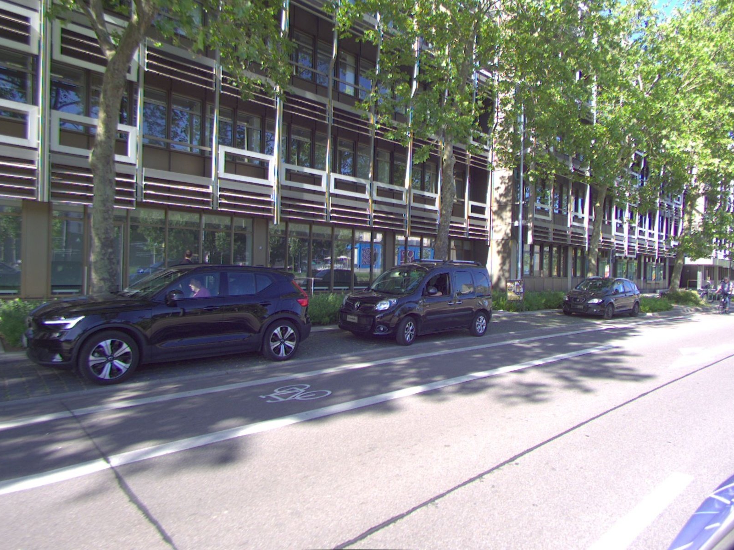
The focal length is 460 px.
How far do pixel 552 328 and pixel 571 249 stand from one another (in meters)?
19.9

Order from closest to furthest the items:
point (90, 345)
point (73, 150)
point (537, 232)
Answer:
point (90, 345) → point (73, 150) → point (537, 232)

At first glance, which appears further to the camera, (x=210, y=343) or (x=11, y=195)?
(x=11, y=195)

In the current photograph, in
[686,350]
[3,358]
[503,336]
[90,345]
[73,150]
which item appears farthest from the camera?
[73,150]

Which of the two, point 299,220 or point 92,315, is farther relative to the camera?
point 299,220

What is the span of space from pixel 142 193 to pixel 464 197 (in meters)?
16.9

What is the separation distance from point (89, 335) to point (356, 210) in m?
14.8

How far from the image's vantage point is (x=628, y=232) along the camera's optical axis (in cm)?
3567

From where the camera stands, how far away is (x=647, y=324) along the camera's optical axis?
51.1 feet

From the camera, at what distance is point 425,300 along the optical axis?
10156 mm

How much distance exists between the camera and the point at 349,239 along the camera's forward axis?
21749 mm

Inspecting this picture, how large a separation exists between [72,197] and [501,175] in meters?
21.8

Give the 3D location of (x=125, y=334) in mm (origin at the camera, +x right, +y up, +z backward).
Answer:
(-3314, -793, -6210)

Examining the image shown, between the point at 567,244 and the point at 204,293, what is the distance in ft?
96.6

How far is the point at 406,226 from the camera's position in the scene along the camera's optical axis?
73.9 feet

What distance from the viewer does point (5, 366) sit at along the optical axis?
22.2ft

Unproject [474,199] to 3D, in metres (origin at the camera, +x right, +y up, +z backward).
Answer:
(6.19, 4.20, -26.29)

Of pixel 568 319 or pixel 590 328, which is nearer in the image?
pixel 590 328

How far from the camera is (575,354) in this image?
9.05m

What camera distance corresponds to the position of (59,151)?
13632 mm

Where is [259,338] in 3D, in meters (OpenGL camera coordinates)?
(-1.80, -1.02, -7.59)

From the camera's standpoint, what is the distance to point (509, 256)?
26.6 m

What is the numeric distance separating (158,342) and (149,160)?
36.1 ft
